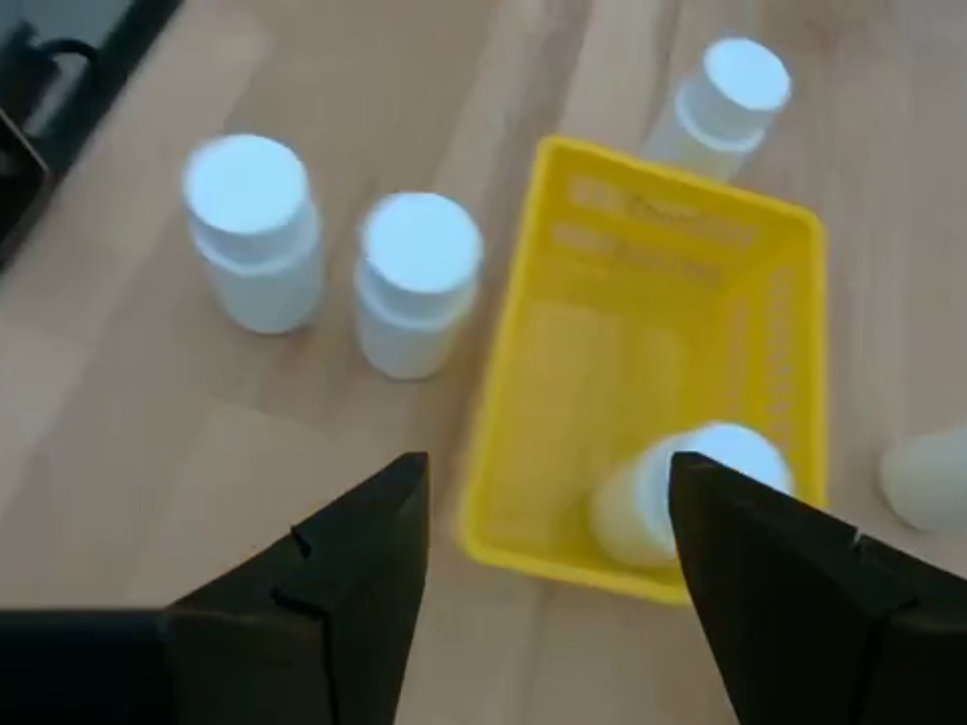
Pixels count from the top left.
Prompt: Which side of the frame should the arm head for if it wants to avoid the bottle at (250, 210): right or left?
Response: right

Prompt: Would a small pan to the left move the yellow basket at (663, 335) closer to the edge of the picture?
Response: yes

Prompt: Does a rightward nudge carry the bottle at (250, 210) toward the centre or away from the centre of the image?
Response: toward the centre

